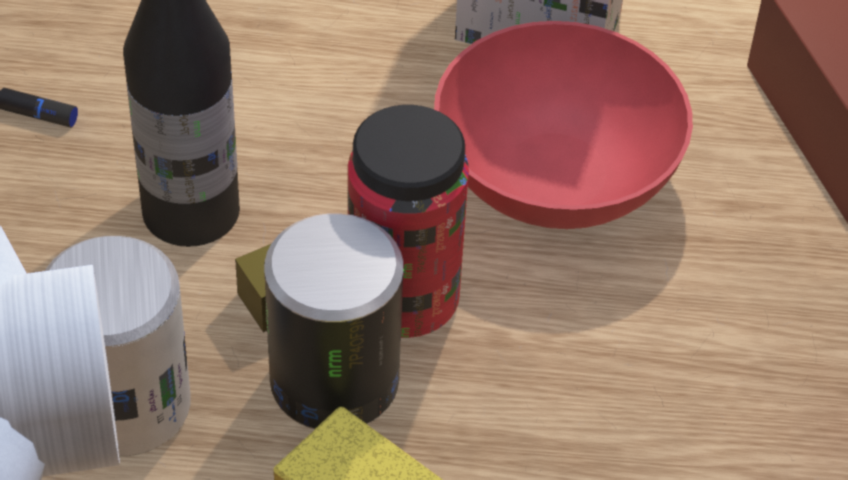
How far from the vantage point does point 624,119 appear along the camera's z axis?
1.267 meters

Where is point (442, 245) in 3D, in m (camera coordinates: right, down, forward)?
(0.010, 0.003, 1.109)

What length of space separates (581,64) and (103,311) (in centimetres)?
38.6

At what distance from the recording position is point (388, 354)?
43.00 inches

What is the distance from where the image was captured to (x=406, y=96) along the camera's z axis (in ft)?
4.253

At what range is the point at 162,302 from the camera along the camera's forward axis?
104.3 cm

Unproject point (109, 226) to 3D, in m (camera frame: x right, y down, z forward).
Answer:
(-0.191, -0.008, 1.218)

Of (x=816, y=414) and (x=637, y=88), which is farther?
(x=637, y=88)

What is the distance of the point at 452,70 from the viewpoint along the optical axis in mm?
1234

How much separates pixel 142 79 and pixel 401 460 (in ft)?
0.834

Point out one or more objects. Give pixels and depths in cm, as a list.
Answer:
- battery [38,107]: 126.2 cm
- can [333,318]: 104.4 cm

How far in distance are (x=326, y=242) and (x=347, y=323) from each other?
5.1 centimetres

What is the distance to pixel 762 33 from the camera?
4.225 ft

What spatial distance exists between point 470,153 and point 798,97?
0.690 feet

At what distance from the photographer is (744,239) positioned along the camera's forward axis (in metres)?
1.227

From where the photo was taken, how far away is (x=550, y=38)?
4.159 ft

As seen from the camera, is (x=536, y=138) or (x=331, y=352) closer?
(x=331, y=352)

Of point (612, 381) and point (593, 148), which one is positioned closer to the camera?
point (612, 381)
